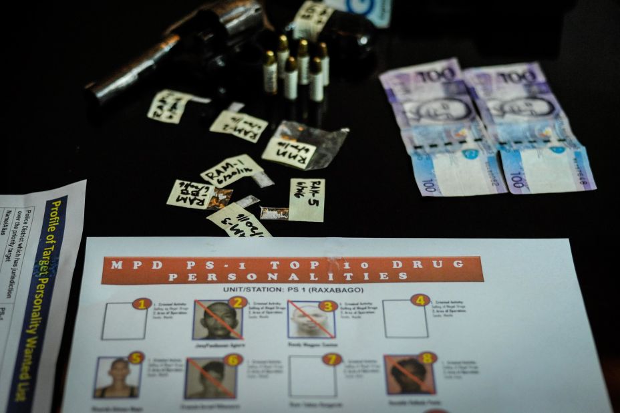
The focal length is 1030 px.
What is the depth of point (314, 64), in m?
0.800
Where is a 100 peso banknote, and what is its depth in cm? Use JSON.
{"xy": [442, 131], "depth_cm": 80.2}
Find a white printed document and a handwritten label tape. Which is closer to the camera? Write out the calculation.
White printed document: pixel (332, 325), depth ≈ 66.6 cm
Handwritten label tape: pixel (231, 170), depth ≈ 76.5 cm
Depths: 66.6 < 76.5
Answer: white printed document
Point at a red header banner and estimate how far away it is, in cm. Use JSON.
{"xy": [288, 270], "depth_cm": 69.5}
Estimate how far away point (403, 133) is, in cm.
79.9
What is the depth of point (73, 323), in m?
0.669
